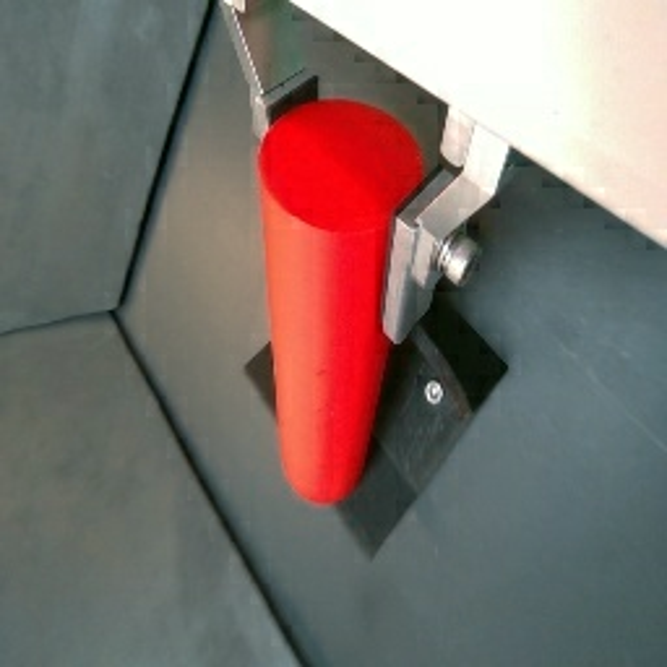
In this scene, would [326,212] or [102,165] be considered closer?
[326,212]

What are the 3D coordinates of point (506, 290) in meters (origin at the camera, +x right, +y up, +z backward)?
(0.094, 0.017, -0.212)

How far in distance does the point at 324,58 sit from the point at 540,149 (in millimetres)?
223

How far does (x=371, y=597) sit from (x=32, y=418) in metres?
0.330

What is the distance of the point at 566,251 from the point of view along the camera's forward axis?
7.69 inches

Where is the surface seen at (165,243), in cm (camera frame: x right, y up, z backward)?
(-14.4, 6.0, -36.2)

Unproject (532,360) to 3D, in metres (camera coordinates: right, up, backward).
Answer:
(0.106, -0.011, -0.208)

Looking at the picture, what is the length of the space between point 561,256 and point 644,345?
0.151 ft

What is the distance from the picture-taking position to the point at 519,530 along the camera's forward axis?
0.714 feet

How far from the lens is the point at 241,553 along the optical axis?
0.341m

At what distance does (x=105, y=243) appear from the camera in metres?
0.375

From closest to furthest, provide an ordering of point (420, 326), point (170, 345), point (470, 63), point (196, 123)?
point (470, 63), point (420, 326), point (196, 123), point (170, 345)

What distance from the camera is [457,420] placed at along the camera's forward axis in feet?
0.736

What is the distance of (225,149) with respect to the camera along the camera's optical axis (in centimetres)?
31.2

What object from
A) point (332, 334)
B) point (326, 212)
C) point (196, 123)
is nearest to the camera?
point (326, 212)

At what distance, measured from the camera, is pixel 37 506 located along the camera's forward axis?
1.138 feet

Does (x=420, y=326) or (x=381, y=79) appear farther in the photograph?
(x=381, y=79)

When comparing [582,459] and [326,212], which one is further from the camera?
[582,459]

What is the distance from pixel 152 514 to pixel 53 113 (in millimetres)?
261

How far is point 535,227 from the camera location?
0.202m

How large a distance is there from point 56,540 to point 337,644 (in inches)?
9.51

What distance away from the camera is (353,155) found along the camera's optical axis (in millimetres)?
125

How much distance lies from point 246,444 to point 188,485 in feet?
0.221
